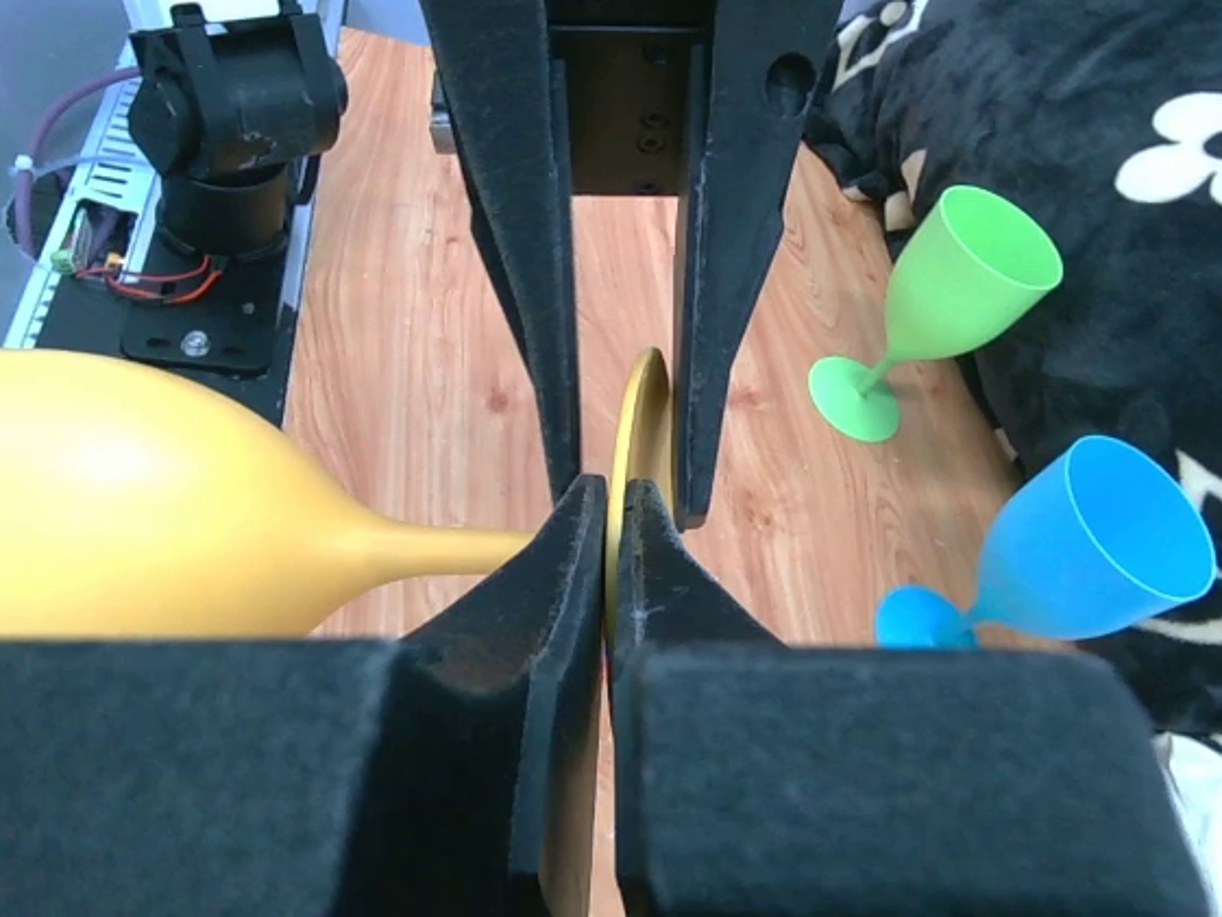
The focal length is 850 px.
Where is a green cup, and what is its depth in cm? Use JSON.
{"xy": [976, 264], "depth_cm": 46.9}
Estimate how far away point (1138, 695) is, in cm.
49.6
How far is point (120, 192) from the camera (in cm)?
48.6
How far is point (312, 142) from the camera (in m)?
0.416
